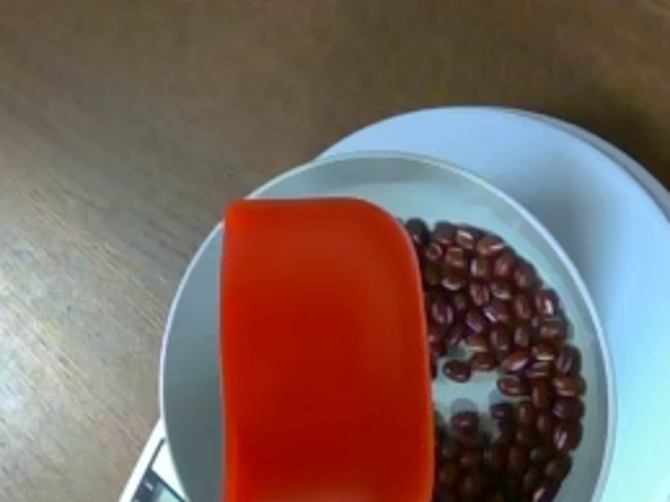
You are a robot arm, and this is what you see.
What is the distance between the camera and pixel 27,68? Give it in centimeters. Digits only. 37.9
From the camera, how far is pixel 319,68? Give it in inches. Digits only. 12.4
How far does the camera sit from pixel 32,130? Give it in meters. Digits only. 0.375
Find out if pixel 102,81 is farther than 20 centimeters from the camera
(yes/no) yes
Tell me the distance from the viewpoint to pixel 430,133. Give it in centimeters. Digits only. 25.4
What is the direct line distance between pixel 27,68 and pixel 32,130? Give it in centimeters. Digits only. 2.9
